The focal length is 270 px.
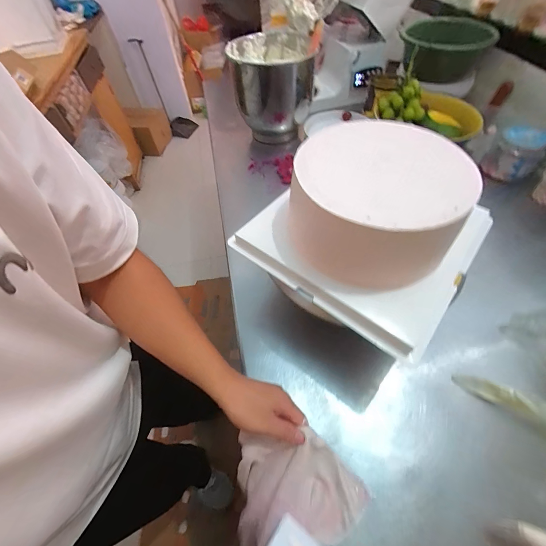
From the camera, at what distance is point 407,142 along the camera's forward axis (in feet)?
1.18

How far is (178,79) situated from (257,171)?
5.760 feet

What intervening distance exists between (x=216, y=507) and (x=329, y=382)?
86.7 centimetres

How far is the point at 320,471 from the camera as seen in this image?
0.34m

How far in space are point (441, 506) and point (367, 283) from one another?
0.29 meters

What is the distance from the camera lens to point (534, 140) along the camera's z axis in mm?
611

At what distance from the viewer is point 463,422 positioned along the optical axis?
376mm

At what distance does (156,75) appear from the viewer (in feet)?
6.00

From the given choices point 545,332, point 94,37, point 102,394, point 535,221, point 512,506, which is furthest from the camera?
point 94,37

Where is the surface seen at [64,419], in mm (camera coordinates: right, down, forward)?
(-182, 128, 235)

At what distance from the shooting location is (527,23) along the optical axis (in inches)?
24.74

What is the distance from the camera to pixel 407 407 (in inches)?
15.17

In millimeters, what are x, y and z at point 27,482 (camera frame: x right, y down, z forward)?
(-190, 162, 208)

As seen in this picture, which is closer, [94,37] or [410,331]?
[410,331]

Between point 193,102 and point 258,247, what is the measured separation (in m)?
2.31

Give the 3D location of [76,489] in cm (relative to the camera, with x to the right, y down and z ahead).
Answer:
(-19.1, 21.0, 26.1)

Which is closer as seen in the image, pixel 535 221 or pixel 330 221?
pixel 330 221

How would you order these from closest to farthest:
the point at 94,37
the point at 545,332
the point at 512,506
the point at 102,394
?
the point at 102,394 → the point at 512,506 → the point at 545,332 → the point at 94,37

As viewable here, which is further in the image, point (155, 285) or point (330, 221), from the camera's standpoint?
point (155, 285)

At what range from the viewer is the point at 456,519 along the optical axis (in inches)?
12.68

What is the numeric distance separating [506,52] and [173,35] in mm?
1908

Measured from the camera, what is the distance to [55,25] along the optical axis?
1.26 m

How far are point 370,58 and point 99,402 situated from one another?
1.01 meters
